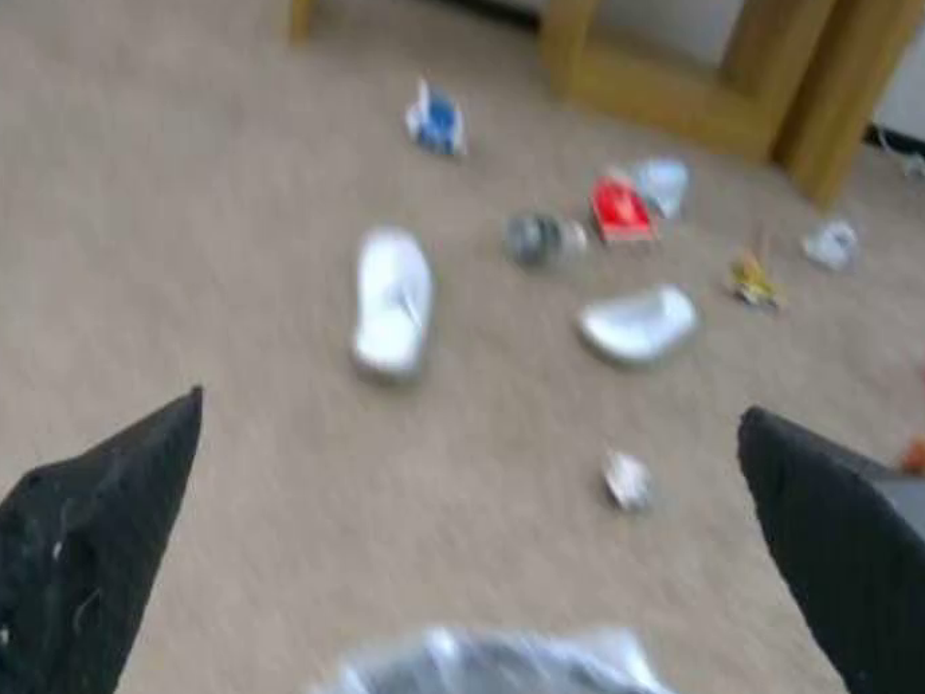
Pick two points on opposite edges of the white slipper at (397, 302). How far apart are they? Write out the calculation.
True size ≈ 9.9 cm
Endpoints: (359, 300), (431, 305)
Size in pixels = √((431 − 359)² + (305 − 300)²) = 72 px
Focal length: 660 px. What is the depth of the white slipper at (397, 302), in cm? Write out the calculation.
Depth = focal length × true size / size in pixels = 660 × 9.9 / 72 = 90.8 cm
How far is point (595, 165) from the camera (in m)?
1.427
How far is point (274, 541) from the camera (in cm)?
63.0
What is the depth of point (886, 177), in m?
1.998
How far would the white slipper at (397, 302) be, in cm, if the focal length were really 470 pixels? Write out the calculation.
Depth = focal length × true size / size in pixels = 470 × 9.9 / 72 = 64.6 cm
